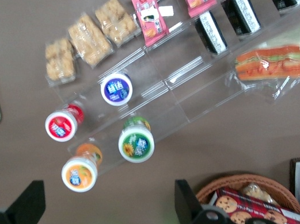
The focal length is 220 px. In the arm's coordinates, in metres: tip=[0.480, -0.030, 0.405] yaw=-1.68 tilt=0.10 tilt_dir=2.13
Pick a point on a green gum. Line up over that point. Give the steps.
Green gum: pixel (136, 142)
Spot straight below the gripper: (135, 95)
Offset right in the image ~ 0.010 m
Offset up in the image ~ -0.037 m
Image right, in the arm's axes = (cos(yaw), sin(yaw)) = (cos(-1.68), sin(-1.68)) = (-0.109, -0.994)
Image up, in the arm's axes = (-sin(yaw), cos(yaw)) = (0.994, -0.109)
Move = offset right * image right + offset up * image up = 0.010 * (-0.109, -0.994) + (-0.037) * (0.994, -0.109) = (-0.038, -0.006) m
New position = tip + move = (0.480, -0.030) + (-0.038, -0.006) = (0.442, -0.036) m
Length of the move = sqrt((-0.038)**2 + (-0.006)**2) = 0.038 m
Already lined up (within 0.02 m)? 0.038 >= 0.02, so no
